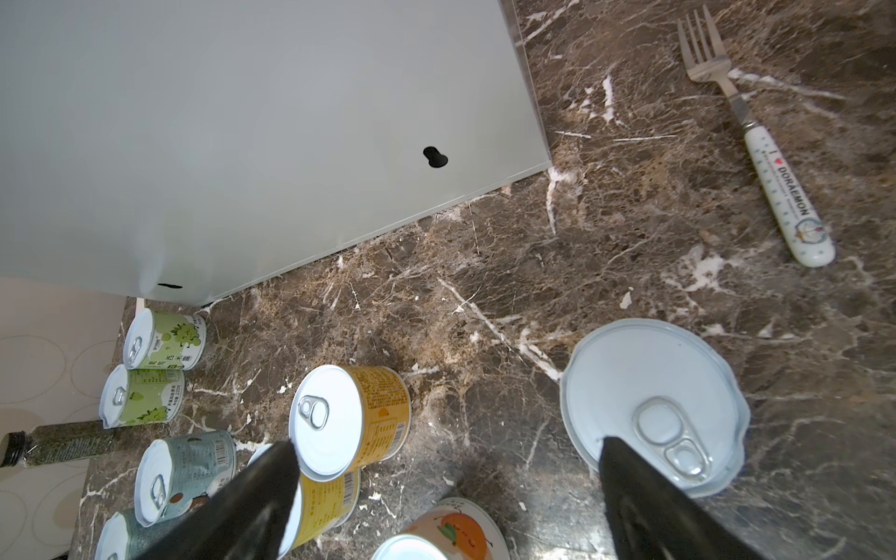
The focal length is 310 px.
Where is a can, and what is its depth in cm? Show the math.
Position in the image: (350, 413)
Opposite edges: (289, 423), (409, 423)
Span in the image = 409 - 289 = 120 px
Physical span ≈ 9.4 cm
Distance = focal length * physical span / span in the image = 310 * 9.4 / 120 = 24.3 cm
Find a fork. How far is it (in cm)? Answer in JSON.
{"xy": [707, 63], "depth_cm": 21.8}
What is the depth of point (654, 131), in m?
0.227
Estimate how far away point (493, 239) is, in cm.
26.8
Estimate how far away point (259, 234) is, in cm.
30.2
